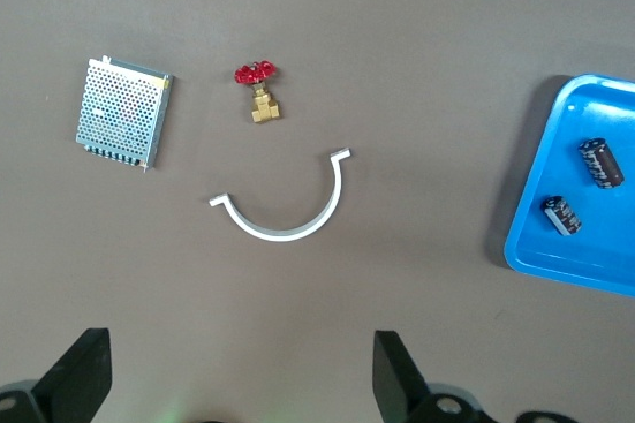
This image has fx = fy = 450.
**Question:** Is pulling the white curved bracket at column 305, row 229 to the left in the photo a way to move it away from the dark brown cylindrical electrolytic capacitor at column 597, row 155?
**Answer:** Yes.

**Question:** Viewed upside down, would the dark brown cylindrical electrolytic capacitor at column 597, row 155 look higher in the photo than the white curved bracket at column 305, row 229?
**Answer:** No.

